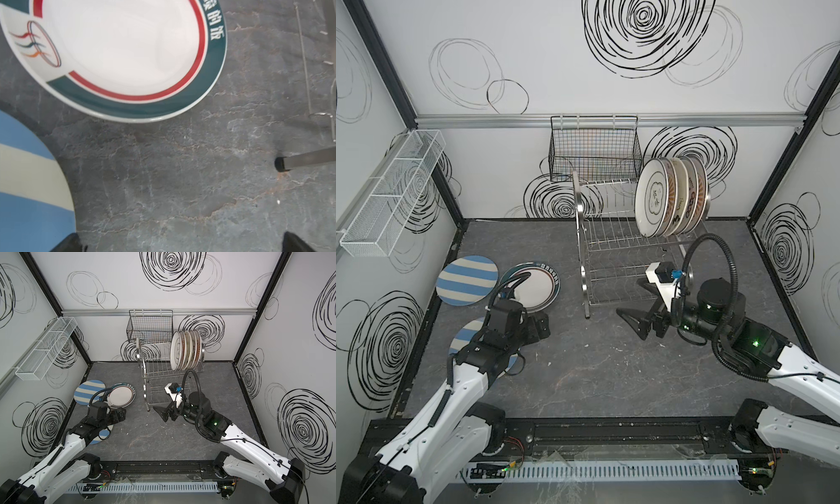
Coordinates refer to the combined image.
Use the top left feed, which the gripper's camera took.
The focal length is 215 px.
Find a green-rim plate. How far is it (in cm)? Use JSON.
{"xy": [111, 21], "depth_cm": 20.6}
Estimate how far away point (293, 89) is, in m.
0.285
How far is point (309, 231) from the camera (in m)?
0.240
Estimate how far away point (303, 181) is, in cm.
25.3
